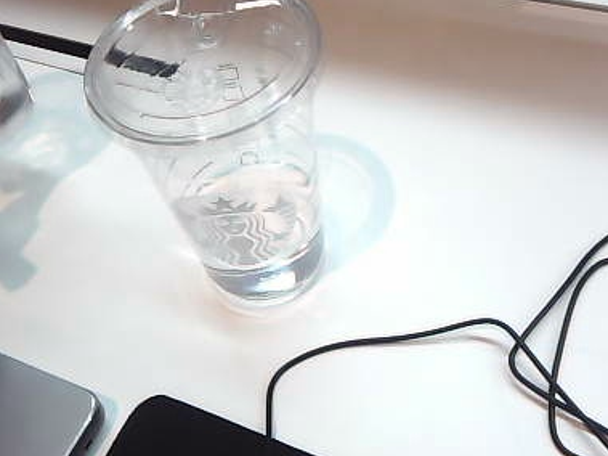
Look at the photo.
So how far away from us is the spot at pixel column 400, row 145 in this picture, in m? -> Its depth is about 0.444 metres.
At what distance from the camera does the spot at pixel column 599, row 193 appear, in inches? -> I'd say 15.8 inches.
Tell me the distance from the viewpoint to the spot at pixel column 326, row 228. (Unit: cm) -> The depth is 41.4 centimetres.
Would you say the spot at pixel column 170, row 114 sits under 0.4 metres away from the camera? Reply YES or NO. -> YES
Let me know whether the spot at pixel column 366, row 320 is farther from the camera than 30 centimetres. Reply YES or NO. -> YES
